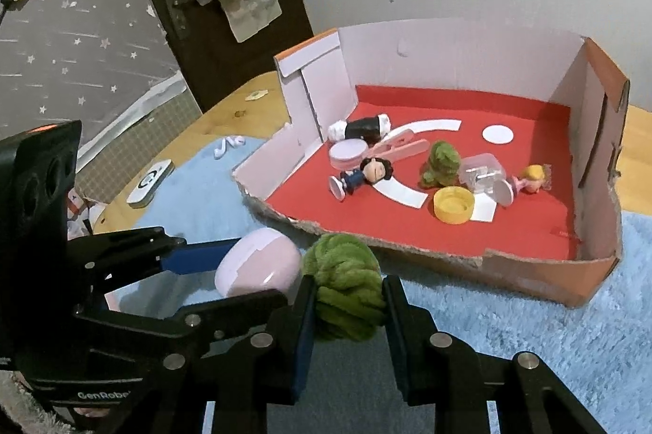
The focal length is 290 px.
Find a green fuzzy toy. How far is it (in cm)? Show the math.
Location: (346, 286)
Endpoints: (315, 295), (381, 277)
Apparent size = √((381 - 315)² + (295 - 277)²) = 68 px
Real size ≈ 2.6 cm
Distance from the camera = focal length × real size / apparent size = 290 × 2.6 / 68 = 11.1 cm
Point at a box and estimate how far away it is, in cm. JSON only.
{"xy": [587, 277], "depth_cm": 10.7}
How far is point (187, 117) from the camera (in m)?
1.010
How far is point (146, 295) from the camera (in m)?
0.237
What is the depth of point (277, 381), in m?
0.067
